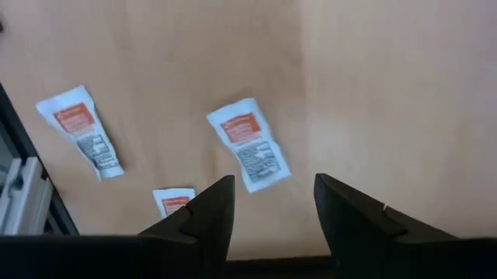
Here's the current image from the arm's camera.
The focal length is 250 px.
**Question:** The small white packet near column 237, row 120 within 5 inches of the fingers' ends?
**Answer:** Yes

